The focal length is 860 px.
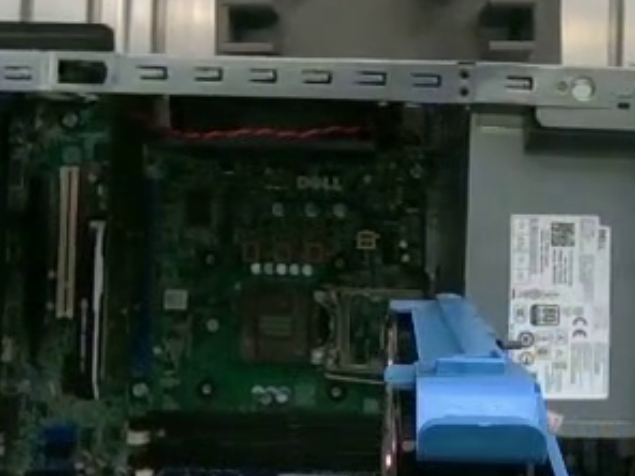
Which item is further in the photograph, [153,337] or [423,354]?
[153,337]

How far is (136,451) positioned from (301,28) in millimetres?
263

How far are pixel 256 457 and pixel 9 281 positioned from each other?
175 mm

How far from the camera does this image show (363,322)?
1.635ft

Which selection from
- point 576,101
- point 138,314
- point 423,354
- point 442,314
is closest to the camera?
point 423,354

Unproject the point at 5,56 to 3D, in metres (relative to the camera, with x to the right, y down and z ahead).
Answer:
(-0.124, -0.073, 0.349)

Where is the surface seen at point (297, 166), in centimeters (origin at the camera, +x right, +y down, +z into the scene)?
(-1.1, -4.2, 50.0)

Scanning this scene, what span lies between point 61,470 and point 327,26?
0.983 feet

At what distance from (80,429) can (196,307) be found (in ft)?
0.316

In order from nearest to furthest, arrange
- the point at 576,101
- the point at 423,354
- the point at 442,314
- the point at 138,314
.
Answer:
the point at 423,354 < the point at 442,314 < the point at 576,101 < the point at 138,314

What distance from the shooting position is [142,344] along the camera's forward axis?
501 mm

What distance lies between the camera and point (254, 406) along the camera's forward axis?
50.6cm

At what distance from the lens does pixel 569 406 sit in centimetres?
35.4

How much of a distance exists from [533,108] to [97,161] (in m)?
0.269

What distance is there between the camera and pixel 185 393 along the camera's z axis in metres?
0.508

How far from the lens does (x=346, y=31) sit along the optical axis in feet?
1.663

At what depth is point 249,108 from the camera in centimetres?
35.5

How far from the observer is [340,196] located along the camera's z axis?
1.634ft

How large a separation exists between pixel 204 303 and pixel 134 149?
9.9cm

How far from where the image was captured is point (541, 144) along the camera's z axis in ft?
1.152

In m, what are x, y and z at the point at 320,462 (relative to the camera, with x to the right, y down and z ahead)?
(0.003, 0.127, 0.495)

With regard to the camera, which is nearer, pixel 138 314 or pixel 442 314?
pixel 442 314
